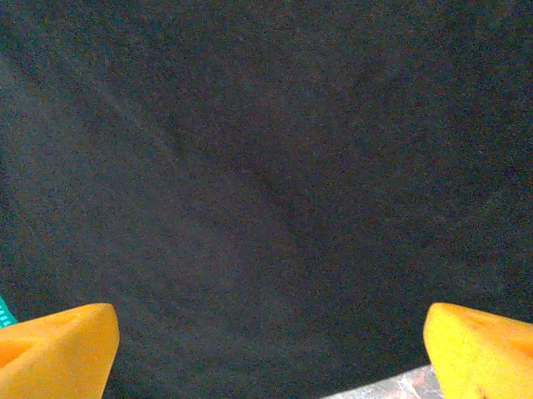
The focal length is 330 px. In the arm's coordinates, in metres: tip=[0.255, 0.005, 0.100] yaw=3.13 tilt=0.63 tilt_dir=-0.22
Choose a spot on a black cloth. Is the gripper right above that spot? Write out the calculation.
Black cloth: pixel (271, 178)
Going straight down, the gripper lands at: (372, 222)
Offset right in the image: about -0.058 m
Offset up in the image: about 0.013 m
Image right, in the arm's axes = (cos(yaw), sin(yaw)) = (cos(3.13), sin(3.13)) = (-1.000, 0.012)
Image up, in the arm's axes = (-sin(yaw), cos(yaw)) = (-0.012, -1.000)
Move = offset right * image right + offset up * image up = -0.058 * (-1.000, 0.012) + 0.013 * (-0.012, -1.000) = (0.058, -0.014) m
Goal = tip + move = (0.255, 0.005) + (0.058, -0.014) = (0.313, -0.009) m
Distance to move = sqrt(0.058^2 + (-0.014)^2) = 0.060 m
Lined up (within 0.02 m)? 0.060 >= 0.02, so no
